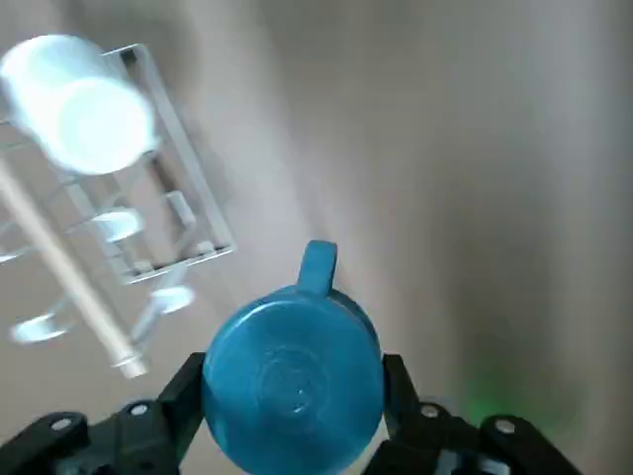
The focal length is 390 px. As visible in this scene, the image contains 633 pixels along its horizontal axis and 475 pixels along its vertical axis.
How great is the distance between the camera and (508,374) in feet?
1.879

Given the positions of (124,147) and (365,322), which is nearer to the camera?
(365,322)

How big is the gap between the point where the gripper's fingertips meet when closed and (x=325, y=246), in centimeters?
5.0

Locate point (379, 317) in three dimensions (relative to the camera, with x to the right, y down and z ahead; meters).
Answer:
(0.081, 0.099, 0.511)

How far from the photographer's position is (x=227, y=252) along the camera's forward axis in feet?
1.499

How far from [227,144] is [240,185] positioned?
4.5 centimetres

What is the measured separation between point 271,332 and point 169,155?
33.5cm

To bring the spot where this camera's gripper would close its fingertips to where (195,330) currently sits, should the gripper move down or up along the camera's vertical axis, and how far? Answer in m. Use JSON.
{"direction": "down", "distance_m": 0.064}

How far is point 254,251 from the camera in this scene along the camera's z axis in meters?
0.459

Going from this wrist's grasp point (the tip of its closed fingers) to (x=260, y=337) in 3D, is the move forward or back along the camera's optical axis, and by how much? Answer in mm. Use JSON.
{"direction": "back", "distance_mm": 31}

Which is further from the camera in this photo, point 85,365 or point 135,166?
point 85,365

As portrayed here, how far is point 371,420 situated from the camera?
12.5 cm

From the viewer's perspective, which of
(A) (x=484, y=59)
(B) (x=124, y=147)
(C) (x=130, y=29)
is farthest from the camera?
(A) (x=484, y=59)

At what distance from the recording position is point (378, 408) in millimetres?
125

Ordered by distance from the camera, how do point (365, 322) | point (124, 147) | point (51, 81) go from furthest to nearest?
point (124, 147) → point (51, 81) → point (365, 322)

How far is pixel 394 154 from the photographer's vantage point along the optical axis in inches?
16.53

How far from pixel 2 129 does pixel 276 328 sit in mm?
420

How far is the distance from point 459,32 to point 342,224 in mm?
228

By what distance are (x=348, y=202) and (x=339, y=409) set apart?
333mm

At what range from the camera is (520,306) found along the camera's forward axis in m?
0.520

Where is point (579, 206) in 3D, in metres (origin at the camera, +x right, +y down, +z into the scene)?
(0.316, -0.044, 0.460)

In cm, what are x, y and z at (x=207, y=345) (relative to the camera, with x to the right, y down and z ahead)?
(-14.9, 13.8, 51.5)

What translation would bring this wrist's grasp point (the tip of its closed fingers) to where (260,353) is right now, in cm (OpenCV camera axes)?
(-1.0, -1.5, -3.1)

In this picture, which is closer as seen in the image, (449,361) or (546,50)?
(546,50)

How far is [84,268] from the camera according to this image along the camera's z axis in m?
0.266

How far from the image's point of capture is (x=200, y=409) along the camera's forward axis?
13.3 cm

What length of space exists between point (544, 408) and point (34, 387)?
0.763 metres
